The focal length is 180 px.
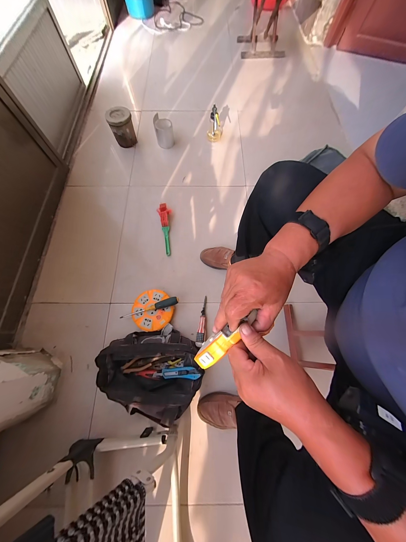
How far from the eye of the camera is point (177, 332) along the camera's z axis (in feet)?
2.23

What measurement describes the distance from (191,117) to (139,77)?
0.55 m

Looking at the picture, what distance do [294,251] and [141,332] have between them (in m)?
0.61

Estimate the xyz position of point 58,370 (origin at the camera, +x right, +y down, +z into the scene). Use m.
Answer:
(-0.498, 0.343, 0.632)

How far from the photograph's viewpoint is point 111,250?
832 mm

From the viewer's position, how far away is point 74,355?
0.66 meters

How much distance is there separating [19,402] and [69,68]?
161.8cm

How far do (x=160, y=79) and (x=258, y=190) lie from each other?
147.4 centimetres

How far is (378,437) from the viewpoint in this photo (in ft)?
0.66

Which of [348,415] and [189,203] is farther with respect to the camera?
[189,203]

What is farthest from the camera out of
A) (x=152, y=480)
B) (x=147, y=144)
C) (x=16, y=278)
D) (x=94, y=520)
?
(x=147, y=144)

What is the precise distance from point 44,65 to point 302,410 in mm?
1580

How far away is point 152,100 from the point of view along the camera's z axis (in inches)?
53.75

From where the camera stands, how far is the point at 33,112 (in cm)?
83.8

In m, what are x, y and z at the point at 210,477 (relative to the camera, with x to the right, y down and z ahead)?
(0.023, 0.638, 0.568)

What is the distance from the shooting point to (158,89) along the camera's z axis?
1.27 m

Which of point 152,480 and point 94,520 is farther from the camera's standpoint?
point 152,480

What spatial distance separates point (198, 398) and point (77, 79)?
5.948 ft

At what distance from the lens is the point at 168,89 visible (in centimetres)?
125.8

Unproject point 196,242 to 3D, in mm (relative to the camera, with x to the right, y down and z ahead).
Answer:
(-29, -127, 829)

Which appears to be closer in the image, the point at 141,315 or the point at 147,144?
the point at 141,315

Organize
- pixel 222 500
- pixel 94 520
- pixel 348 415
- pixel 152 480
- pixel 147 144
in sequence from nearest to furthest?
pixel 348 415, pixel 94 520, pixel 152 480, pixel 222 500, pixel 147 144

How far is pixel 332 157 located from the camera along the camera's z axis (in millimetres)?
888
